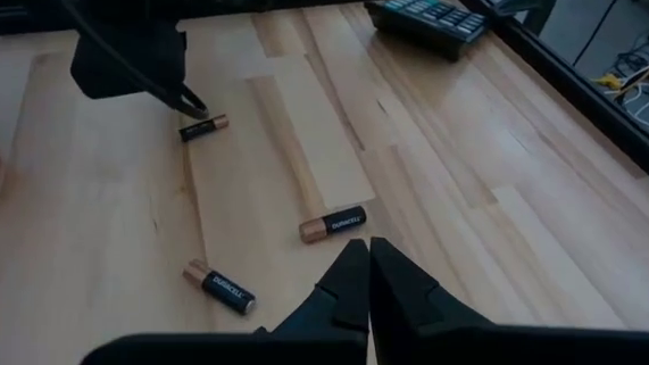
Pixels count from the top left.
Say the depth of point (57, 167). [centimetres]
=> ~29.2 centimetres
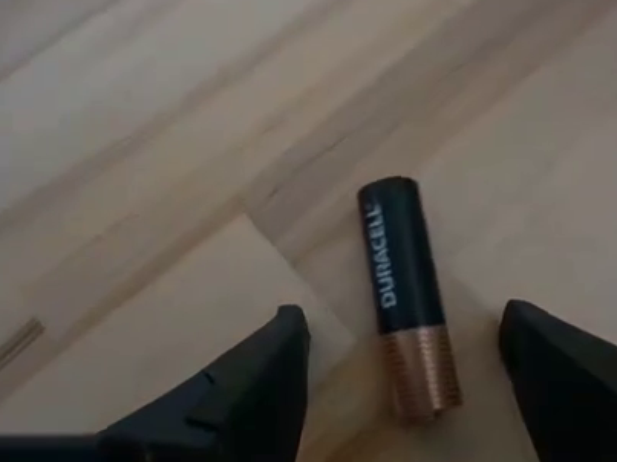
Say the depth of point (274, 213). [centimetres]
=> ~11.6 centimetres
